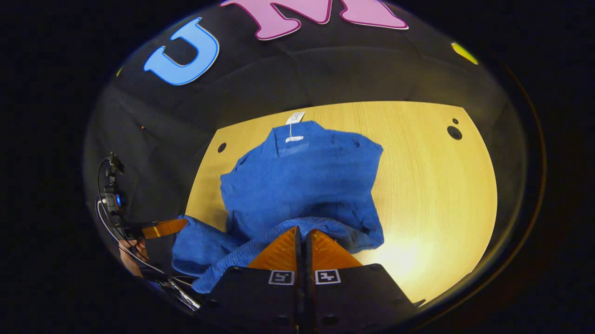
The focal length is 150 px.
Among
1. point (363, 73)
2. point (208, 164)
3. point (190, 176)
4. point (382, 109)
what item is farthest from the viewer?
point (190, 176)

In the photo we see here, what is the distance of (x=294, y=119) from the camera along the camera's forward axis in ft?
1.596

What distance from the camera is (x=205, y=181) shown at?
56.8 centimetres

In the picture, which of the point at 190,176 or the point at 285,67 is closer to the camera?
the point at 285,67

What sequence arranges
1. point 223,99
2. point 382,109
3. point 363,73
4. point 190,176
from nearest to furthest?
point 363,73 → point 382,109 → point 223,99 → point 190,176

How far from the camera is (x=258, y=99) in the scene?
18.94 inches

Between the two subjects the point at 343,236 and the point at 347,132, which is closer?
the point at 343,236

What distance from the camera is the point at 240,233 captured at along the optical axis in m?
0.346

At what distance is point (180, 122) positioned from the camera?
1.982 feet

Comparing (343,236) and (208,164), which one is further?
(208,164)

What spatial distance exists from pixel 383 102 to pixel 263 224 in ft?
1.798

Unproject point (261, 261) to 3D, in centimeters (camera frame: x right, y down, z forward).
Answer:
(-2.5, 6.9, 8.0)

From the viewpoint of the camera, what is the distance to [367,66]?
270 mm

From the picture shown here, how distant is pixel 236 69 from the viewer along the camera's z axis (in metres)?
0.326

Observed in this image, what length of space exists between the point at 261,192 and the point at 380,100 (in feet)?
1.628

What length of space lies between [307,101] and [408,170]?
40.5 cm

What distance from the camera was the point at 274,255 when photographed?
3.50 inches

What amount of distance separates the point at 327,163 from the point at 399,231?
24.1 centimetres

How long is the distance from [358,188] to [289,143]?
25.3 cm

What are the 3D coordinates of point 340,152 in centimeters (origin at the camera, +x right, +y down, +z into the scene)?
(10.1, -4.9, 35.3)

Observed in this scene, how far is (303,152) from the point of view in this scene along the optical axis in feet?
1.317

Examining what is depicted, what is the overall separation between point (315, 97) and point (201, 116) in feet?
1.802

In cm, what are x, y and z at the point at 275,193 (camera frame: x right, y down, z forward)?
(-6.0, 6.5, 37.2)
